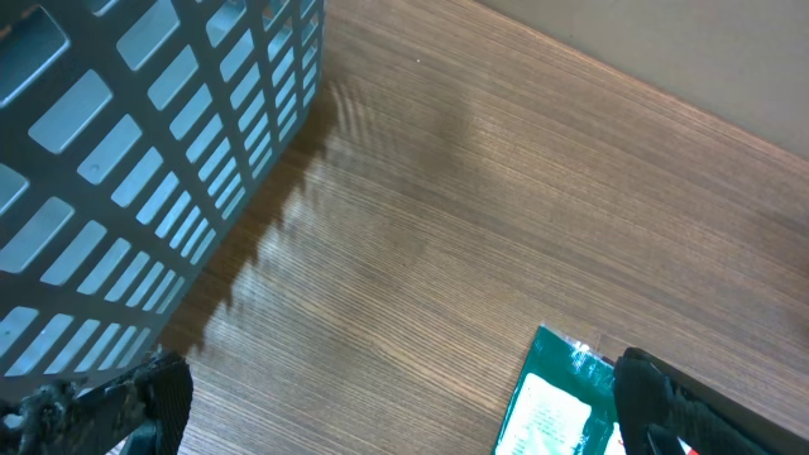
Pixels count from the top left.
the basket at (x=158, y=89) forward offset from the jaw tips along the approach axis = 9 centimetres
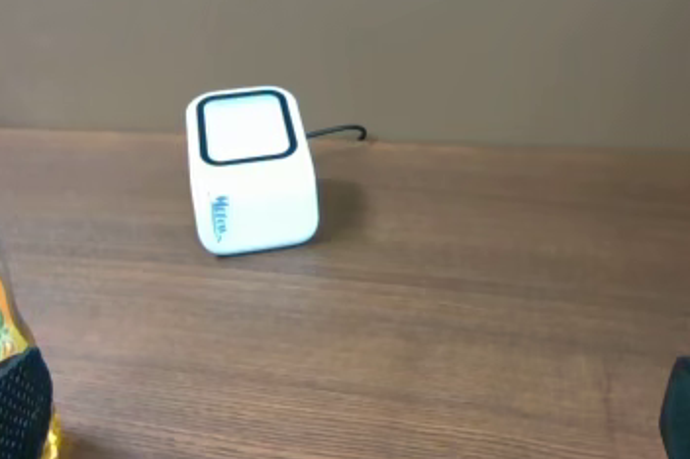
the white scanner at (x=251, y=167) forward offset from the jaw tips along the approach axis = 35 centimetres
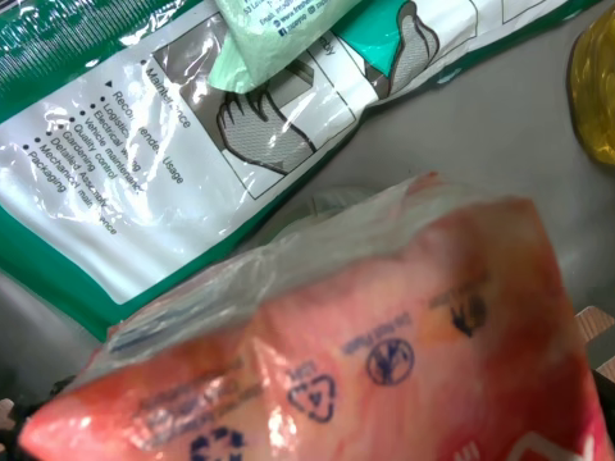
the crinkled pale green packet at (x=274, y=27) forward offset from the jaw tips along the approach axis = 4 centimetres
